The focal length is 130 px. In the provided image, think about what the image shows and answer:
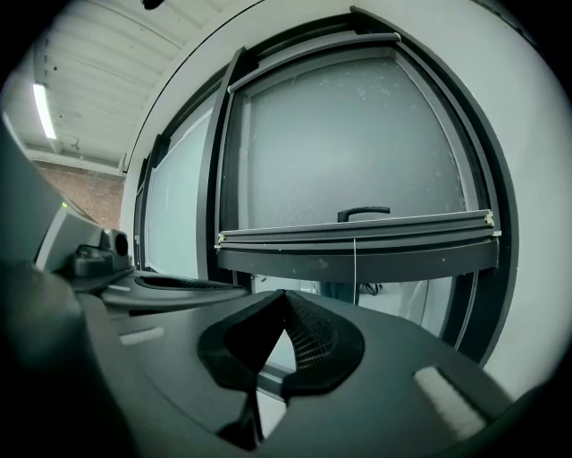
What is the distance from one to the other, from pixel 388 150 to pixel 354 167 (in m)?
0.125

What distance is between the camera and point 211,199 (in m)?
0.553

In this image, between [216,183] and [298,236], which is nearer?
[298,236]

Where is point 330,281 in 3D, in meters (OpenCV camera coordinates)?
(0.125, 0.158, 0.340)

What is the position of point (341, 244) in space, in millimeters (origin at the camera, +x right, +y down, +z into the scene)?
(144, 53, 320)

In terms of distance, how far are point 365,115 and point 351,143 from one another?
0.411 feet

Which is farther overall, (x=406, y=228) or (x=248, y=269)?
(x=248, y=269)

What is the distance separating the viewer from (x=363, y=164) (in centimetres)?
36.3

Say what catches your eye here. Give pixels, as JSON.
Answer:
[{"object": "cord", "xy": [355, 265]}]

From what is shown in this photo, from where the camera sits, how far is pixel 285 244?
0.394 meters

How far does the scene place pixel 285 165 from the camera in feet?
1.570

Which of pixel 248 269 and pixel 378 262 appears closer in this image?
pixel 378 262

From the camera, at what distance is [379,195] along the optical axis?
0.346 m

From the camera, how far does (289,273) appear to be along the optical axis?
391 millimetres

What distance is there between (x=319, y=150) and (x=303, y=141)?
2.93 inches

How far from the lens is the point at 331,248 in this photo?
0.331m

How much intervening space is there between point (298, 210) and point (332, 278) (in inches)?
9.55

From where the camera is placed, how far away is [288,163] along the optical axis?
474 millimetres
